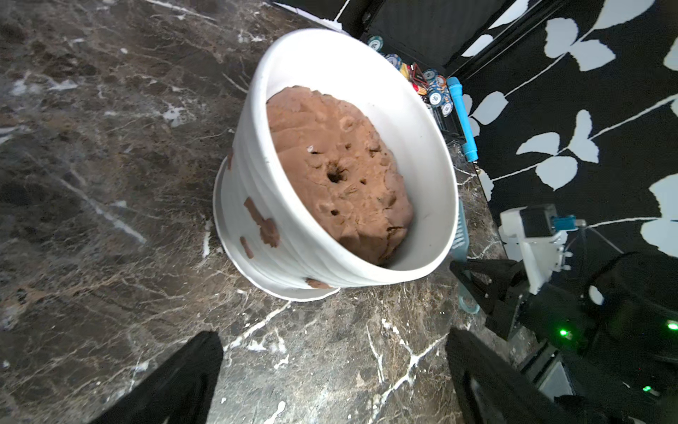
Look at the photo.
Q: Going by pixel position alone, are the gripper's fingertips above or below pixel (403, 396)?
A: above
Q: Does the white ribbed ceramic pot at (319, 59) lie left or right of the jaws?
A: left
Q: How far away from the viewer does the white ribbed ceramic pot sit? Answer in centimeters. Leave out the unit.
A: 22.1
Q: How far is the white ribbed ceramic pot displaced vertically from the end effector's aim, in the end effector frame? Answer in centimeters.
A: up: 10.1
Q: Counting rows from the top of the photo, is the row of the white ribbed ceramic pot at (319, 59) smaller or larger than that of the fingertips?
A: smaller
